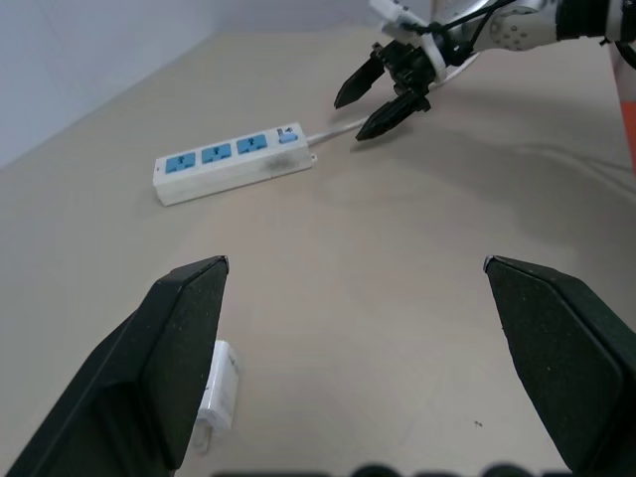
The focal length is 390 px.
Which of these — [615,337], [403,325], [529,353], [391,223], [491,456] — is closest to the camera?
[615,337]

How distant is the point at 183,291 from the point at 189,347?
0.42 inches

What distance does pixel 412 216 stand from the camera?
1.112ft

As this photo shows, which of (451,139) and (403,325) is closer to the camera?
(403,325)

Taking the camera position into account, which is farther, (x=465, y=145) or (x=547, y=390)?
(x=465, y=145)

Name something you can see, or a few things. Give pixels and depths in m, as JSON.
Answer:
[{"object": "charger", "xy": [221, 396], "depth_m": 0.230}]

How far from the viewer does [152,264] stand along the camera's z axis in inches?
13.71

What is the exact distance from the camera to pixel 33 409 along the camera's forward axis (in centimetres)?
26.2

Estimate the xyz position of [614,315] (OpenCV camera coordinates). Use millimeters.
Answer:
(51, 13, 67)

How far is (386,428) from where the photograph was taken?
222 millimetres

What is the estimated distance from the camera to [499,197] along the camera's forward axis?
34.1 cm

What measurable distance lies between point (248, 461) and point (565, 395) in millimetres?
196

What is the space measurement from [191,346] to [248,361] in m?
0.198

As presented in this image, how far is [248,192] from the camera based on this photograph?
405mm

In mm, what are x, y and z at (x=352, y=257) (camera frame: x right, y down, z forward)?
(27, 14, 315)

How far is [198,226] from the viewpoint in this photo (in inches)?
14.91

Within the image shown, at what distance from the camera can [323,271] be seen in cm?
30.9

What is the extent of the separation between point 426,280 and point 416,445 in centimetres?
11.5
